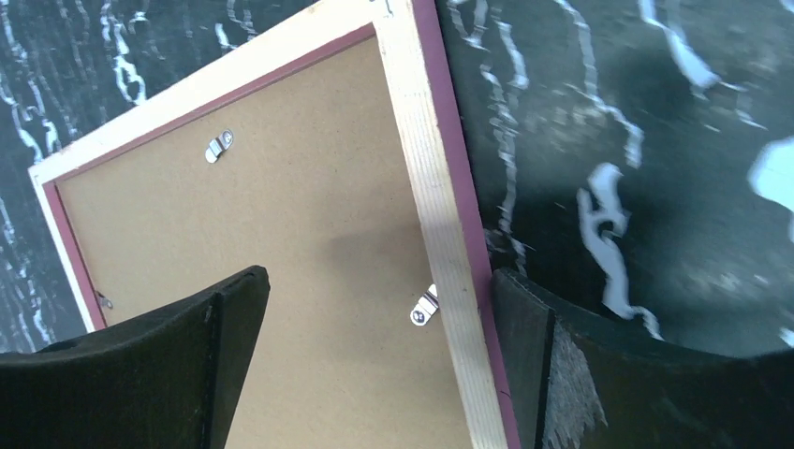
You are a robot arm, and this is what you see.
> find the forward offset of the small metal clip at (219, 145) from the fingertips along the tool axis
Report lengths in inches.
Approximately 3.4 in.
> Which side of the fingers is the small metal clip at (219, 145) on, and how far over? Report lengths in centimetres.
Roughly 8.4 cm left for the small metal clip at (219, 145).
